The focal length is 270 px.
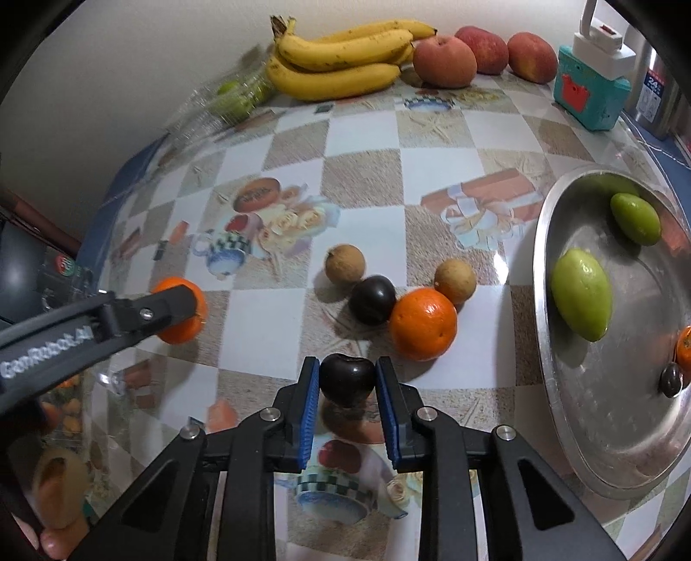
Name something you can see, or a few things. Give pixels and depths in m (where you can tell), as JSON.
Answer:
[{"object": "steel plate", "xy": [575, 414]}, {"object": "orange", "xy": [188, 329], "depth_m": 0.129}, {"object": "dark plum", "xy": [347, 380], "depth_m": 0.110}, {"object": "white plug", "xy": [603, 55]}]

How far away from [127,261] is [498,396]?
41.9 cm

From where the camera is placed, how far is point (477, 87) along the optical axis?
0.20 meters

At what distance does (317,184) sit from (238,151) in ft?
0.45

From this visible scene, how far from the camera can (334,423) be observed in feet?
0.47

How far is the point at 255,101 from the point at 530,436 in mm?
443

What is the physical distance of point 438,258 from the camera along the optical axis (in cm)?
15.8

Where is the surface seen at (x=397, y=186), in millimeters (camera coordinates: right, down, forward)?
(40, -82, 183)

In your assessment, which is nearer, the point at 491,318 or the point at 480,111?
the point at 491,318

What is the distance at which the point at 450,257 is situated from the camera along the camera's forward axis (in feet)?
0.51

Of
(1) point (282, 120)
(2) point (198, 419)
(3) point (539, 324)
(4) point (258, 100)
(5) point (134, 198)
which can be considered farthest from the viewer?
(5) point (134, 198)

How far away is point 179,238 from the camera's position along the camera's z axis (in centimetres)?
23.8

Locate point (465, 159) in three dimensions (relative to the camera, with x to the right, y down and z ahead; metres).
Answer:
(0.097, -0.109, 0.174)

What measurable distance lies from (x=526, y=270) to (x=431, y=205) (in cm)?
7.9

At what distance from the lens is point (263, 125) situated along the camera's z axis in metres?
0.26

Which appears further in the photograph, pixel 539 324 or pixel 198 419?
pixel 198 419

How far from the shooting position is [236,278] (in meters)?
0.20

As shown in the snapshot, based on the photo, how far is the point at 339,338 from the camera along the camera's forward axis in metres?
0.16
